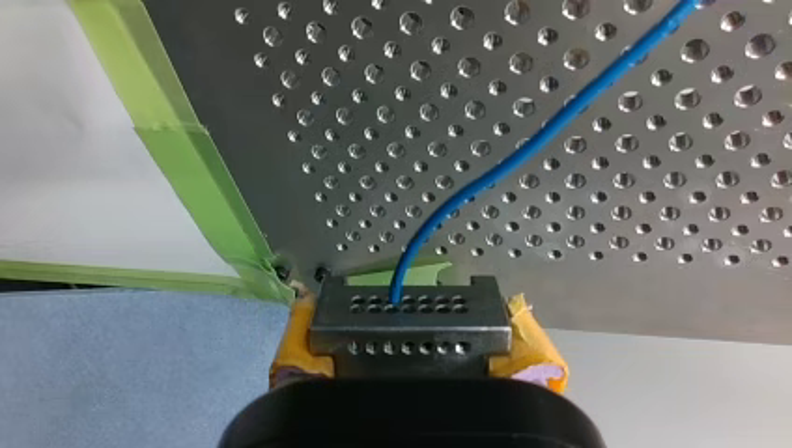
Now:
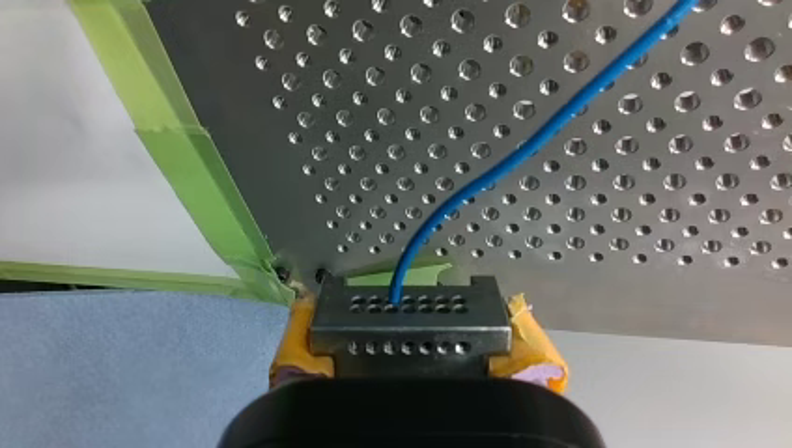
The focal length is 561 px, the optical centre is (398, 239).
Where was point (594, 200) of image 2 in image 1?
[594, 198]
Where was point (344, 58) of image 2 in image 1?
[343, 56]
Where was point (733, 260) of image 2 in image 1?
[733, 258]
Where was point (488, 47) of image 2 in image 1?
[488, 44]
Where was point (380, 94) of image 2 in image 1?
[379, 91]
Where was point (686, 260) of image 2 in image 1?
[686, 258]
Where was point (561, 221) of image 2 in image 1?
[561, 219]
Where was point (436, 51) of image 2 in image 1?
[435, 48]
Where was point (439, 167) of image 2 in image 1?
[439, 165]
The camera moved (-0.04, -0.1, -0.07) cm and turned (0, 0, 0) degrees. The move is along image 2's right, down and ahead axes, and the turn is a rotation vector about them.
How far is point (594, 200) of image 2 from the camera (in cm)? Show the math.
Match in image 1: (594, 198)
Lens distortion: small
With the camera's turn undone = (594, 198) rotated by (0, 0, 0) degrees = (594, 198)
Shift in y = 198 - 200 = -2 px, too small to triangulate
Depth ≈ 26.6 cm
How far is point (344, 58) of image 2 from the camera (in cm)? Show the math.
Match in image 1: (343, 56)
Lens distortion: small
With the camera's turn undone = (343, 56) rotated by (0, 0, 0) degrees = (343, 56)
Shift in y = 56 - 58 = -2 px, too small to triangulate
Depth ≈ 23.9 cm
